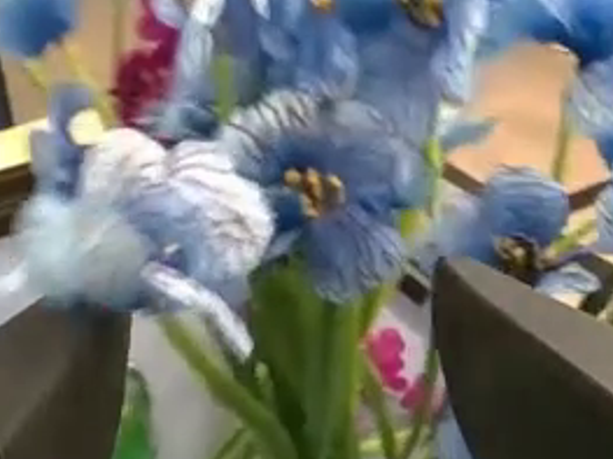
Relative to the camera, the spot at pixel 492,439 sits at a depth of 3.7 in.
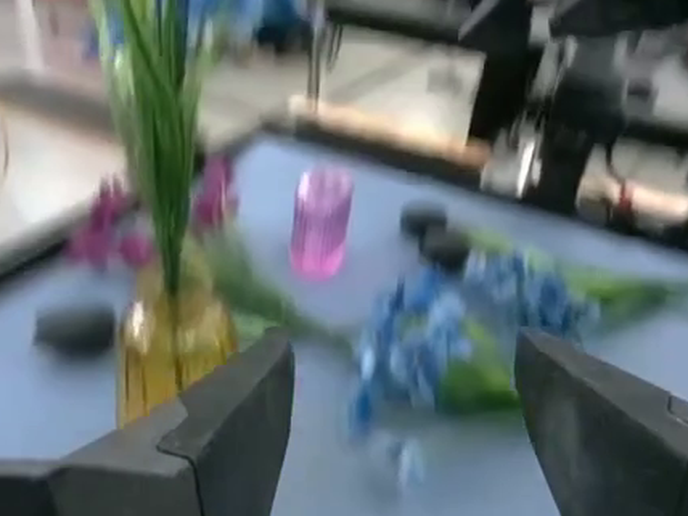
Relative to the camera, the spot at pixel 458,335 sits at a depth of 13.3 in.
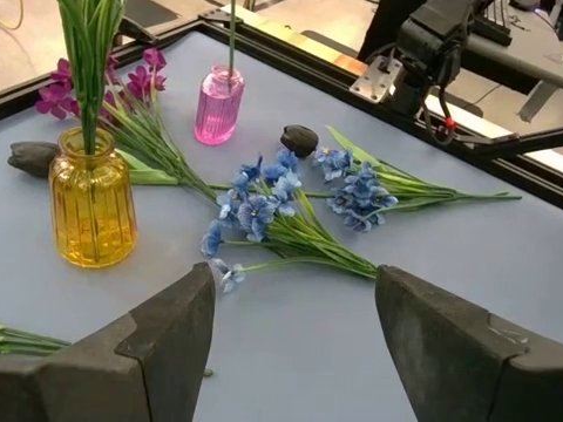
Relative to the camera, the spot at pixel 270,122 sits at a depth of 20.4 in.
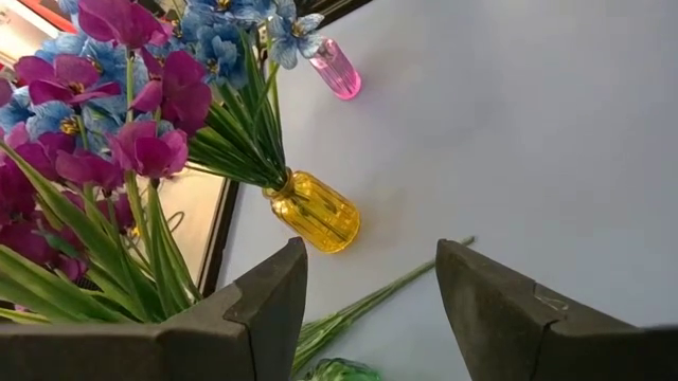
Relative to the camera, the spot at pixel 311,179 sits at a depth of 13.3 in.
